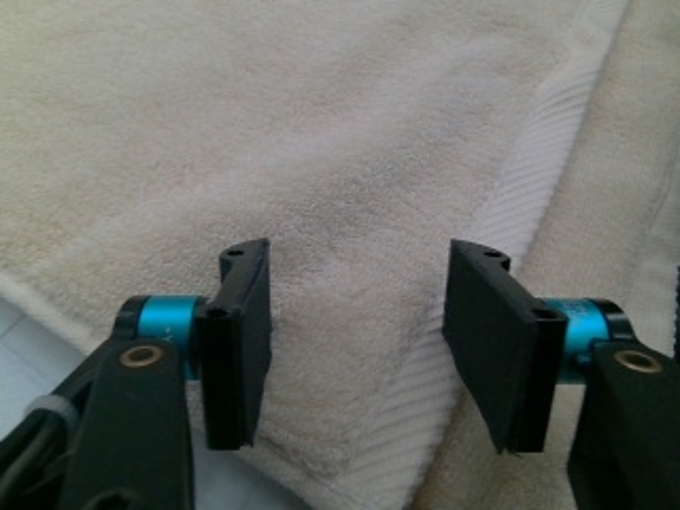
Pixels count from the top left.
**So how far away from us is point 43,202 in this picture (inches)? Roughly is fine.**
Around 5 in.

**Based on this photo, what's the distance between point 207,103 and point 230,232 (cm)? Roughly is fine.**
Around 6 cm.

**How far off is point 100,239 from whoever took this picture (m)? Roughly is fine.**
Around 0.12 m.

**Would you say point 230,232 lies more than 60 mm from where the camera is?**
Yes.

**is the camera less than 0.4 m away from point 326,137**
Yes.

